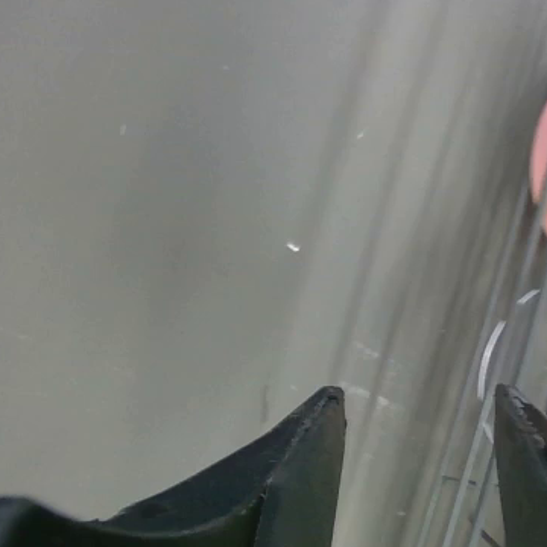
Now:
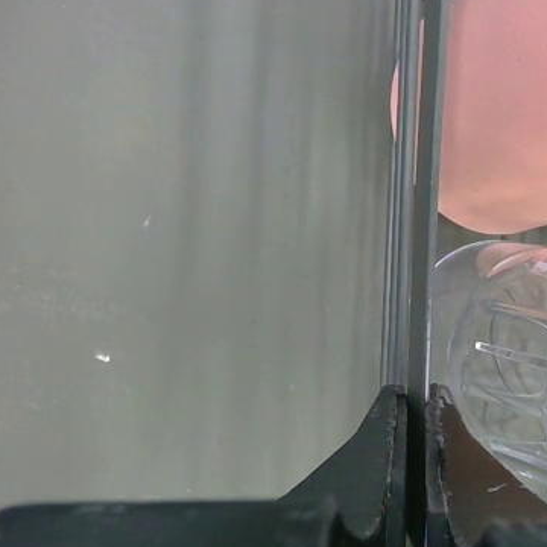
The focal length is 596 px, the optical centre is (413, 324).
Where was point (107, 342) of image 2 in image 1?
[300, 233]
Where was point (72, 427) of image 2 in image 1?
[251, 303]
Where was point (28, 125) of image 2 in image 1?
[288, 22]
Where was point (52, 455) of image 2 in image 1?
[228, 324]
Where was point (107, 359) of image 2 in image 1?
[296, 249]
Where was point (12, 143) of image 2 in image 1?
[271, 34]
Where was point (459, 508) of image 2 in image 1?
on the gripper
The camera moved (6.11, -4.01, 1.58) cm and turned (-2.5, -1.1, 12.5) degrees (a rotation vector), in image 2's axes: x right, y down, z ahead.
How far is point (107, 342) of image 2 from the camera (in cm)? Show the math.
In image 1: (300, 233)
Lens distortion: small
With the camera's turn undone = (300, 233) rotated by (2.5, 1.1, -12.5) degrees = (291, 232)
Parallax in x = 291 - 107 = 184 px
Pixels from centre = 291 - 413 = -122 px
Depth = (focal length * move right - pixels from centre * move ahead) / parallax = (596 * 6.11 - (-122) * 1.58) / 184 = (3641.56 - (-192.76)) / 184 = 3834.32 / 184 = 20.8 cm
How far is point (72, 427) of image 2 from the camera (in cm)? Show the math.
In image 1: (251, 303)
Lens distortion: small
With the camera's turn undone = (251, 303) rotated by (2.5, 1.1, -12.5) degrees = (259, 312)
Parallax in x = 259 - 72 = 187 px
Pixels from centre = 259 - 413 = -154 px
Depth = (focal length * move right - pixels from centre * move ahead) / parallax = (596 * 6.11 - (-154) * 1.58) / 187 = (3641.56 - (-243.32)) / 187 = 3884.88 / 187 = 20.8 cm
